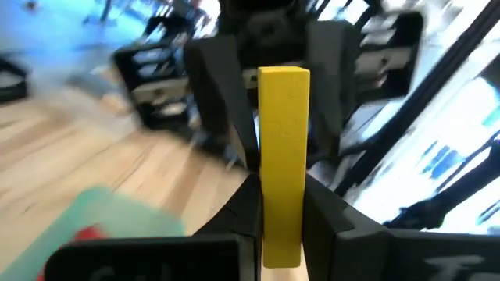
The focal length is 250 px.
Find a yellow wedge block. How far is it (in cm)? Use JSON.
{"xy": [283, 80], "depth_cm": 7.7}
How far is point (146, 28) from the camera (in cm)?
390.8
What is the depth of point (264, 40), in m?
0.156
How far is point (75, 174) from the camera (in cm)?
39.3
